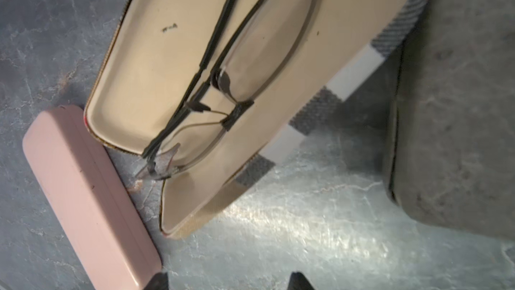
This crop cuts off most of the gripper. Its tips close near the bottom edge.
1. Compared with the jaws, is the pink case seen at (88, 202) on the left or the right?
left
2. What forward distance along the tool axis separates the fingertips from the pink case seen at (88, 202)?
9.1cm
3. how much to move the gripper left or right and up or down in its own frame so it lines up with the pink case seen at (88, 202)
left by 10.9cm; down by 3.1cm
